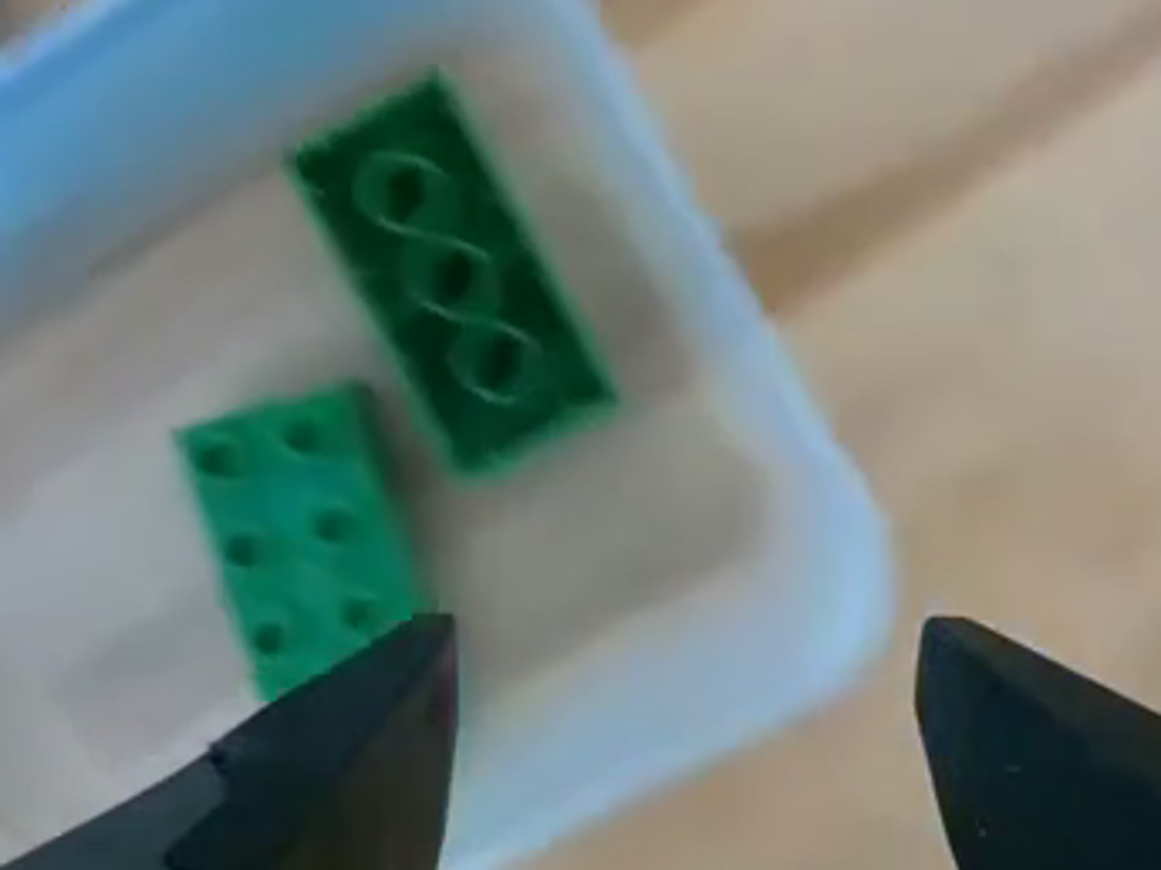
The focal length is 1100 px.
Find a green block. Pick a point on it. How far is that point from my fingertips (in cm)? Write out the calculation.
Where the fingertips would meet: at (709, 673), depth ≈ 11.0 cm
Green block: at (507, 375), depth ≈ 19.2 cm
Forward = object depth − fingertip depth = 19.2 − 11.0 = 8.2 cm
Right of the fingertips ≈ -2.8 cm
Down from the fingertips ≈ -3.8 cm
Straight-line distance = √(forward² + right² + down²) = √(8.2² + (-2.8)² + (-3.8)²) = 9.5 cm
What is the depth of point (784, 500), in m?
0.207
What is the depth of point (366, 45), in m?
0.193
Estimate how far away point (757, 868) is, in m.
0.213
